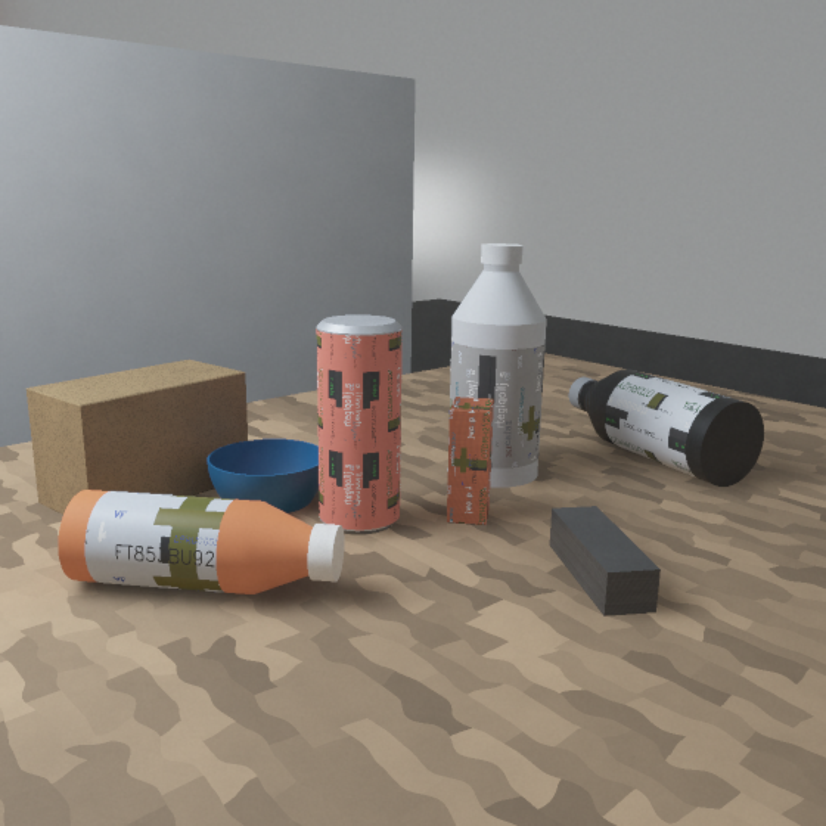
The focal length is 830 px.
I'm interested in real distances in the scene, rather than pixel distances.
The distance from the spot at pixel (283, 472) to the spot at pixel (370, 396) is 14 cm.
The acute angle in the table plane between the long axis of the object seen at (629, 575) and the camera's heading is 10°.
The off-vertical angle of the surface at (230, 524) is 52°.
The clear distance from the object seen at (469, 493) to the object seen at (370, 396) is 3 cm.
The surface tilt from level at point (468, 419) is 89°.
